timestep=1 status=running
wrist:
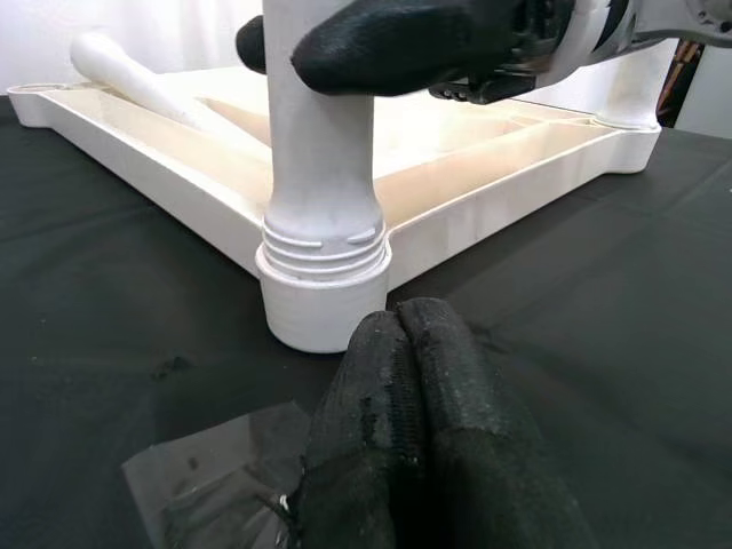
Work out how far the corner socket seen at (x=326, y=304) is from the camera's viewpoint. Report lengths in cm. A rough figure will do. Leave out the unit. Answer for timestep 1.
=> 19
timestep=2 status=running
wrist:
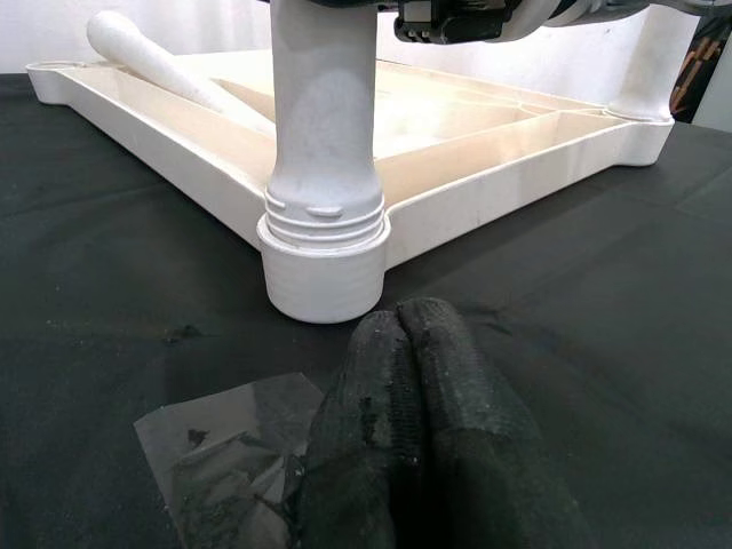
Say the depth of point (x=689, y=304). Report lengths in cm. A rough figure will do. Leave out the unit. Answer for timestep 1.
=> 24
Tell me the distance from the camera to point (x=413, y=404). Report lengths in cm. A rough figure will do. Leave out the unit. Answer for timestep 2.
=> 7
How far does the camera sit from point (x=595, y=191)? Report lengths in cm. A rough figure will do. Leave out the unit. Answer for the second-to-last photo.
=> 38
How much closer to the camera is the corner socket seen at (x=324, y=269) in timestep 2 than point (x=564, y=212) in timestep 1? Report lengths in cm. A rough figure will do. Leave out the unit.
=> 15
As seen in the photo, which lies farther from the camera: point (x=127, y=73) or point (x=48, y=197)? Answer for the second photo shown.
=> point (x=127, y=73)
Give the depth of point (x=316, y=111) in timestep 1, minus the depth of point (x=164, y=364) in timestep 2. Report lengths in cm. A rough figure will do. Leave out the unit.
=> -3
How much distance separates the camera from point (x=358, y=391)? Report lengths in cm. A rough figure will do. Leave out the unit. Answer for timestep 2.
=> 7
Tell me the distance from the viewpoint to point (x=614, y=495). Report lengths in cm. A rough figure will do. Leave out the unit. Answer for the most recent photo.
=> 15
